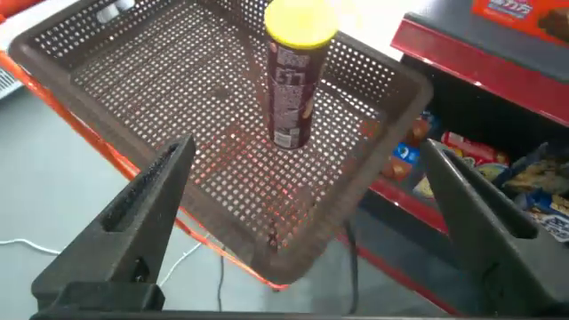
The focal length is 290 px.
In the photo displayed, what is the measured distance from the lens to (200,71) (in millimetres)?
509

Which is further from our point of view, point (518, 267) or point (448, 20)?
point (448, 20)

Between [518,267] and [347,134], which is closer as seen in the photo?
[518,267]

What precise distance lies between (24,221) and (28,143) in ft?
1.16

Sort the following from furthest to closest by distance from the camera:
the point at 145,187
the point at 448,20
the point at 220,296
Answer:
the point at 220,296
the point at 448,20
the point at 145,187

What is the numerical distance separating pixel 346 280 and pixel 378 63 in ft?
2.83

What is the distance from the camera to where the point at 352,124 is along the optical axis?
473 millimetres

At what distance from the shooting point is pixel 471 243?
9.3 cm

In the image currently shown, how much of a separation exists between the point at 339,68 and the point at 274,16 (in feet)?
0.74

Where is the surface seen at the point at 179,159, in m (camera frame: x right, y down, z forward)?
(-0.040, -0.001, 0.111)

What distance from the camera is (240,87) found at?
0.50 m

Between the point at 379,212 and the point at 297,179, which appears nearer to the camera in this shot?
the point at 297,179

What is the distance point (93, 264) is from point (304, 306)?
1.09 metres

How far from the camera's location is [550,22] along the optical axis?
38.9cm

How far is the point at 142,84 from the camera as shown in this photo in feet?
1.63

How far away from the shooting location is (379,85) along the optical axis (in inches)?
18.24

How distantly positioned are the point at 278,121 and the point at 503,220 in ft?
1.05

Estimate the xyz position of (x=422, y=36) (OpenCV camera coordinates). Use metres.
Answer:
(0.192, -0.176, 0.410)

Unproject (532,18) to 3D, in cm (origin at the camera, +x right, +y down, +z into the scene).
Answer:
(33.1, -19.4, 39.6)

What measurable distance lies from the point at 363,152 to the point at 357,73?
12.9 centimetres

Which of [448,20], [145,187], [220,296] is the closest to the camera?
[145,187]

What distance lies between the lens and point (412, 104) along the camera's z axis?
418mm

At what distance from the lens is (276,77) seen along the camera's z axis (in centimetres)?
32.2
